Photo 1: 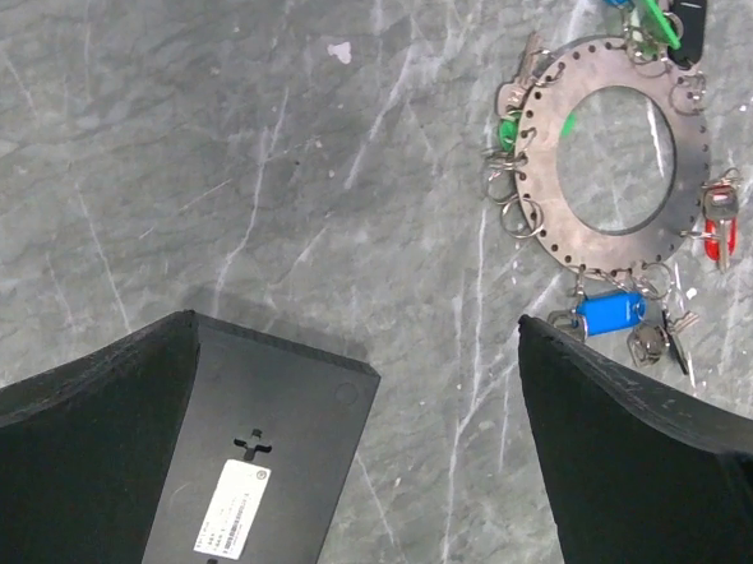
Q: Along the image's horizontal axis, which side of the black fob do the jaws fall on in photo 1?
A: left
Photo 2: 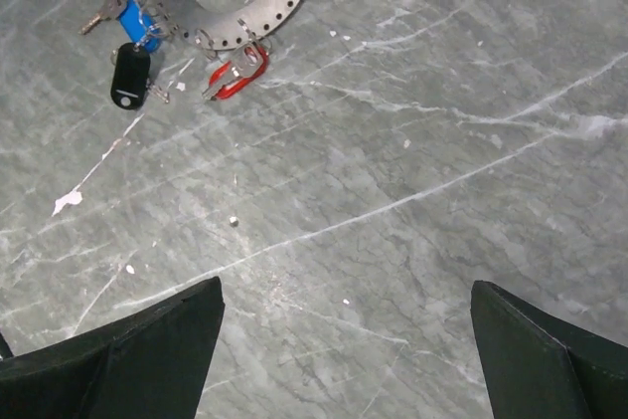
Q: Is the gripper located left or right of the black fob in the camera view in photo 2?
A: right
